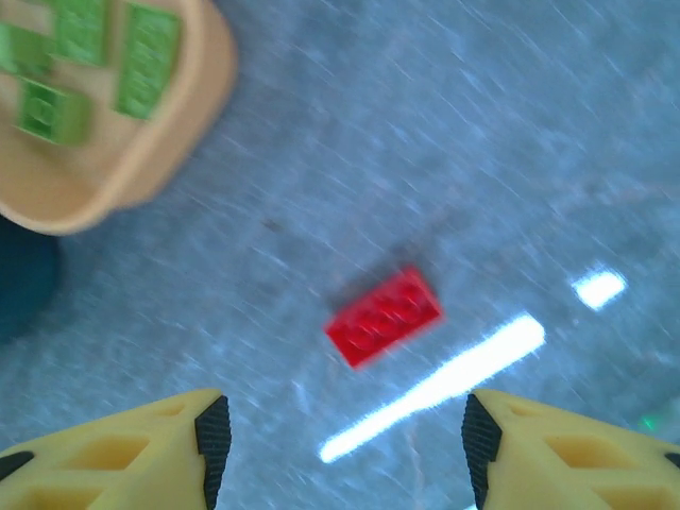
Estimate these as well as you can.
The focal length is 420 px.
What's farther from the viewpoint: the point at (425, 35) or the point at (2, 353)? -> the point at (2, 353)
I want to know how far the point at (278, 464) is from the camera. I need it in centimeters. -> roughly 29.7 centimeters
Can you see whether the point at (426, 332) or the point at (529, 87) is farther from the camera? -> the point at (426, 332)
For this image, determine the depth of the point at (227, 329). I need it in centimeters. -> roughly 28.4 centimeters
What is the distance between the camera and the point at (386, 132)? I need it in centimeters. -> roughly 24.0 centimeters
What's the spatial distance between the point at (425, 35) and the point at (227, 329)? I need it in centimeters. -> roughly 22.0 centimeters
